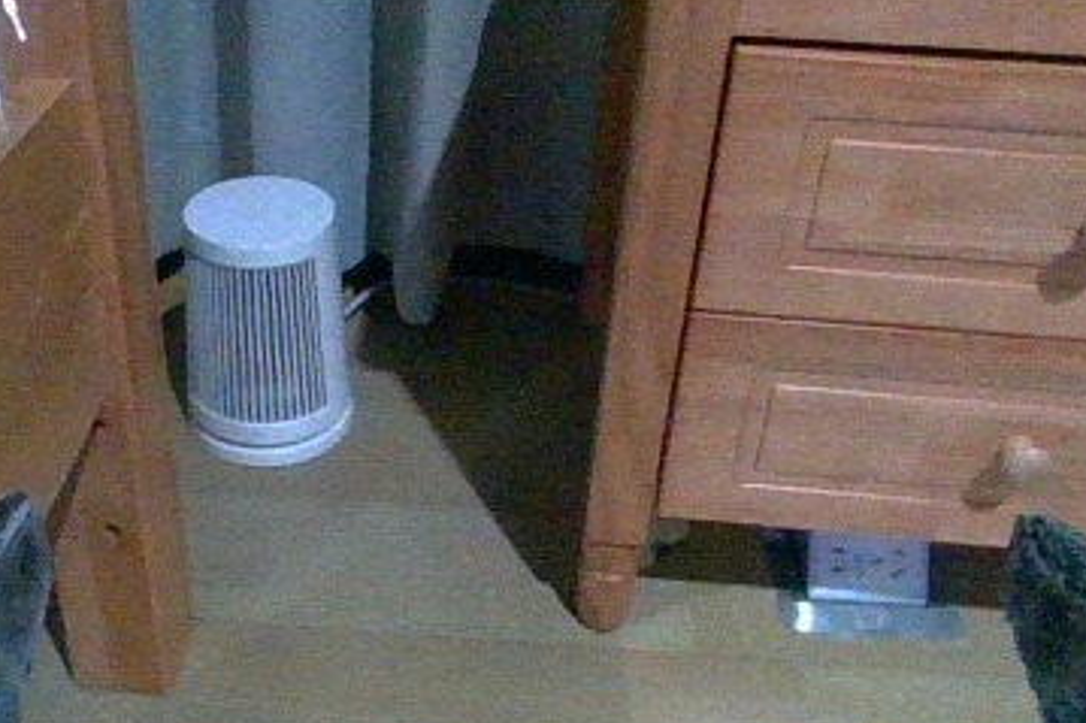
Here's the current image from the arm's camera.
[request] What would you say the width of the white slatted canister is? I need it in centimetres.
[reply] 11.1 centimeters
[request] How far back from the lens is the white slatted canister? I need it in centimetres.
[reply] 86.0 centimeters
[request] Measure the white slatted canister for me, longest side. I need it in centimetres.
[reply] 21.9 centimeters
